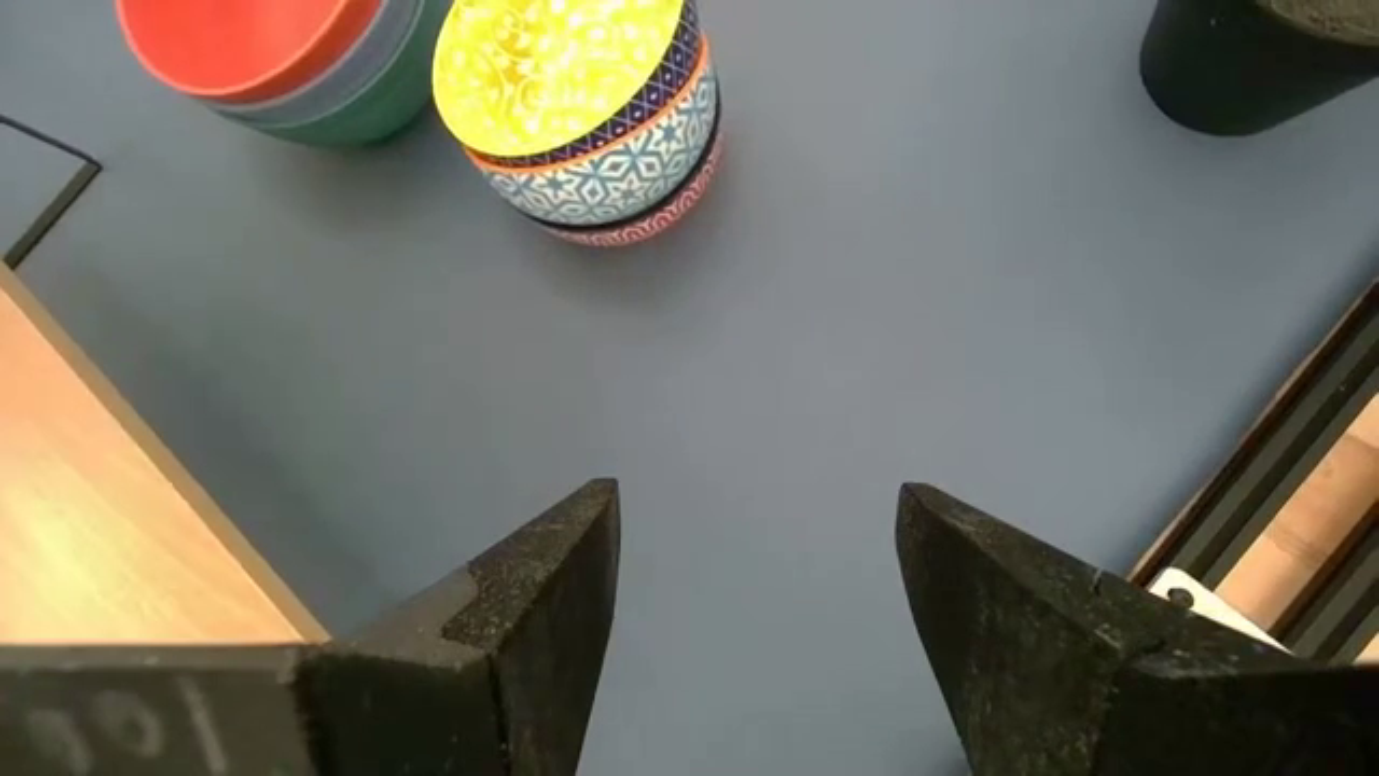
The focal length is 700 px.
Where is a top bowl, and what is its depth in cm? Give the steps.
Location: (238, 52)
Edges: (134, 51), (343, 51)
Apparent span = 343 - 134 = 209 px
True span ≈ 10.2 cm
Depth = focal length * true span / apparent span = 700 * 10.2 / 209 = 34.2 cm
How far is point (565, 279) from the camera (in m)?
0.378
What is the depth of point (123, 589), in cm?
22.0
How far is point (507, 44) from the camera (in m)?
0.288
